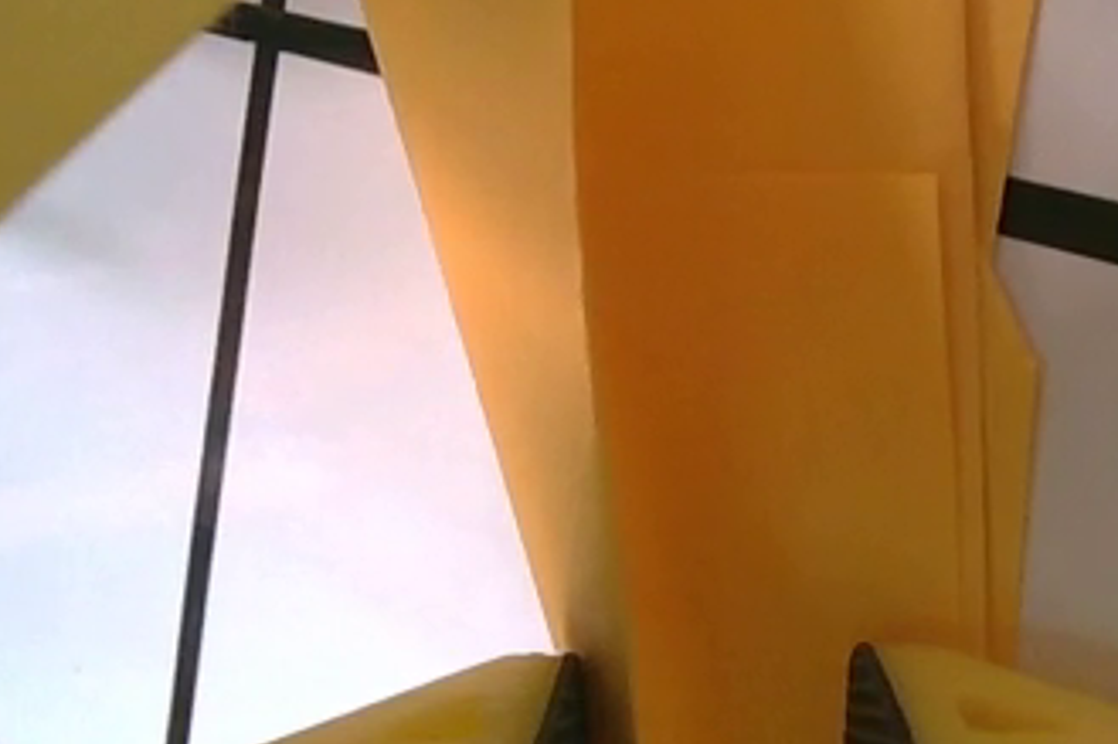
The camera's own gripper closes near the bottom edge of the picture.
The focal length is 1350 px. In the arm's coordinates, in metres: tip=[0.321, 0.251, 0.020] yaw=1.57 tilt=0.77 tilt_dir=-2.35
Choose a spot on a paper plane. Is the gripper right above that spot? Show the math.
Paper plane: at (762, 79)
Going straight down, the gripper lands at: (768, 701)
Offset right in the image ≈ 0.004 m
Offset up in the image ≈ 0.044 m
Image right, in the arm's axes = (cos(yaw), sin(yaw)) = (cos(1.57), sin(1.57)) = (0.001, 1.000)
Image up, in the arm's axes = (-sin(yaw), cos(yaw)) = (-1.000, 0.001)
Move = offset right · image right + offset up · image up = 0.004 · (0.001, 1.000) + 0.044 · (-1.000, 0.001) = (-0.044, 0.004) m
Target = tip + move = (0.321, 0.251) + (-0.044, 0.004) = (0.277, 0.255) m
Length of the move = √((-0.044)² + 0.004²) = 0.044 m
Lined up (within 0.02 m)? 0.044 ≥ 0.02, so no
